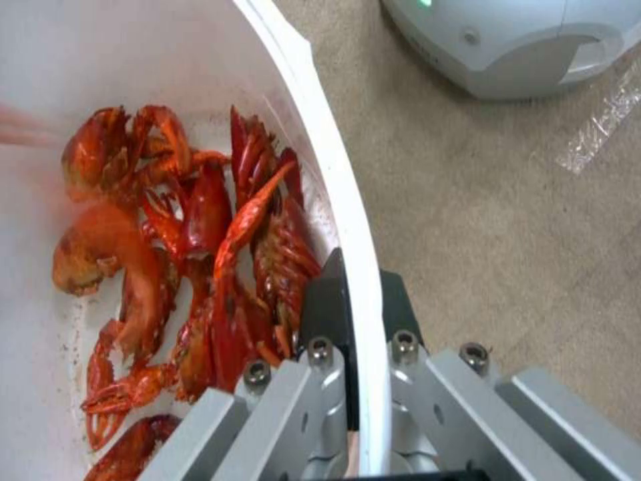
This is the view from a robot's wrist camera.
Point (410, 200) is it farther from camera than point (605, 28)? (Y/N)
Y.
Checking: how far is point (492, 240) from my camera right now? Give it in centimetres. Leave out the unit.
64.9
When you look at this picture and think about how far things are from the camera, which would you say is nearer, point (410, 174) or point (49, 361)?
point (49, 361)
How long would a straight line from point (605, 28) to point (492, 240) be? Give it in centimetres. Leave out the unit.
30.3
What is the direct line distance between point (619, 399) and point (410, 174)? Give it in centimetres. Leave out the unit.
48.4
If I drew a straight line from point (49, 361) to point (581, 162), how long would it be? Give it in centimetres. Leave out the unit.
80.0
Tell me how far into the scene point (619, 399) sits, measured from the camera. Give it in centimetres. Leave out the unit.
57.7
